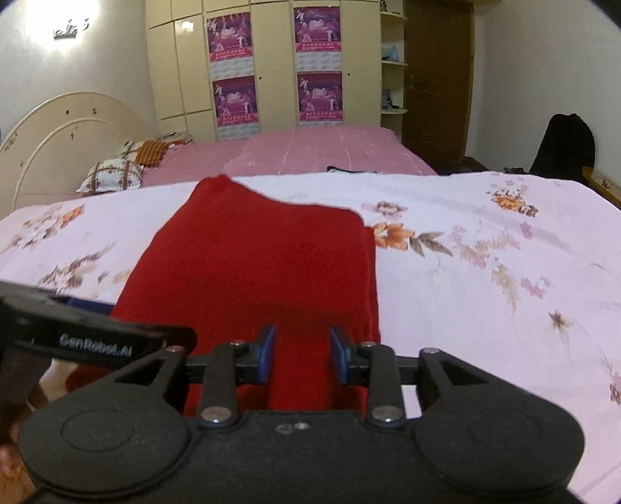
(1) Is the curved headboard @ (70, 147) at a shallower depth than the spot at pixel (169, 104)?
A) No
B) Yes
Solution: B) Yes
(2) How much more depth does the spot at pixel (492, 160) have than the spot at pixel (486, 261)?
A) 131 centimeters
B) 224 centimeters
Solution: B) 224 centimeters
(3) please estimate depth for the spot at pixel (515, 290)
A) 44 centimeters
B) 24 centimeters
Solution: B) 24 centimeters
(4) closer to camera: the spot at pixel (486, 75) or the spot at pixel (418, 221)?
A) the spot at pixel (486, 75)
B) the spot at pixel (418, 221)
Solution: B) the spot at pixel (418, 221)
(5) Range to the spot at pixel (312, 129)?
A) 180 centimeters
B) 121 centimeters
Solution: A) 180 centimeters
